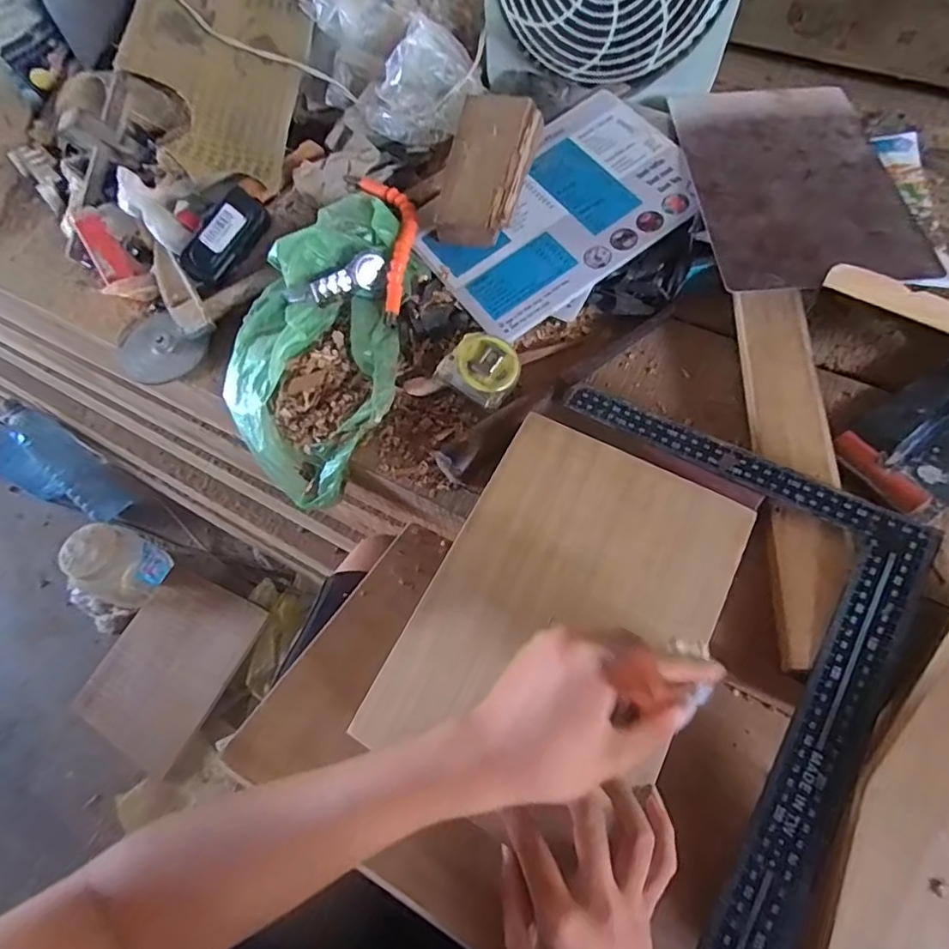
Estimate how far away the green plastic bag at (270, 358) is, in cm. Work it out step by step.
Endpoints: (380, 201), (270, 482)
True span ≈ 29.2 cm
Span in pixels = √((380 - 270)² + (482 - 201)²) = 302 px
Focal length ≈ 550 px
Depth = focal length × true span / span in pixels = 550 × 29.2 / 302 = 53.2 cm
